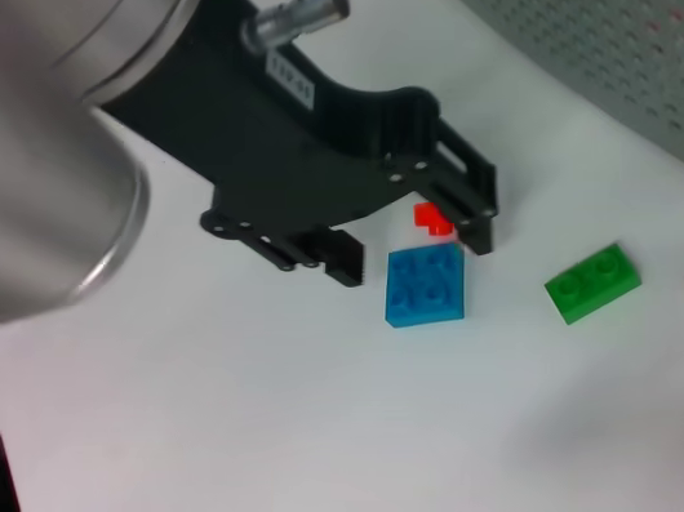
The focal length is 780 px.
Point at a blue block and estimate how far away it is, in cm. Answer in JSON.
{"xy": [426, 276], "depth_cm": 31.5}
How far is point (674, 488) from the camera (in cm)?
25.1
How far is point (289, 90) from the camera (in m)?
0.215
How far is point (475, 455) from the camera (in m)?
0.283
